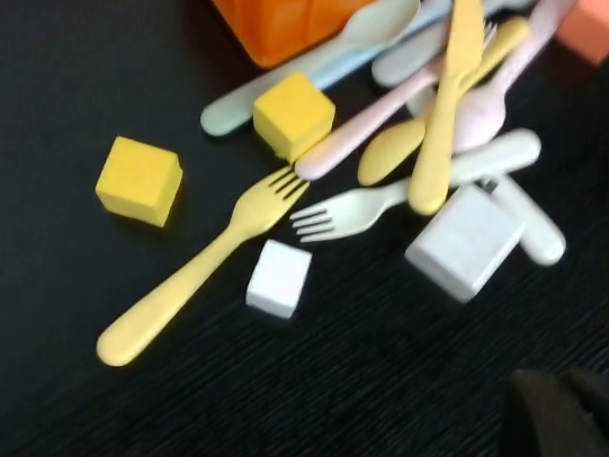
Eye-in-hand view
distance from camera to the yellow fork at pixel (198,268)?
roughly 39.6cm
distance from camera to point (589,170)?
roughly 44.7cm
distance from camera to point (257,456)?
roughly 37.0cm
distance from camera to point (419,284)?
roughly 40.7cm
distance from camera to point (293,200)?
roughly 41.7cm
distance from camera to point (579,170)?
roughly 44.6cm
